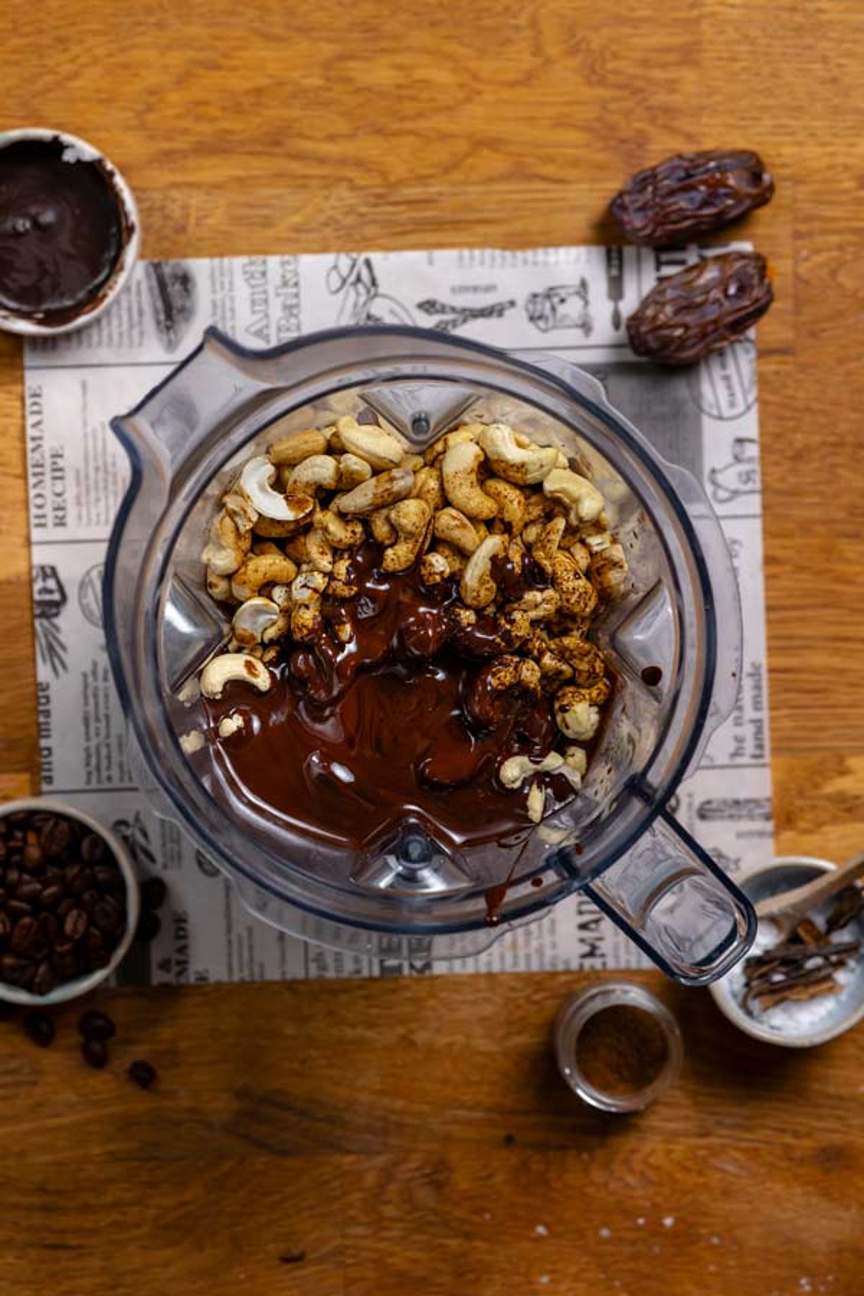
(1) Does the blender jug fit in 40 centimetres of space side to side? Return a boolean.
Solution: true
(2) What's the minimum gripper opening that fits around the pile of cashew nuts? Use cm. Number only.
Solution: 12.3
(3) How wide does the hand have to open to take the dried date near x=690, y=195? Use cm. Number only.
Solution: 2.9
(4) Width of the small glass jar please. Use cm. Number only.
Solution: 4.3
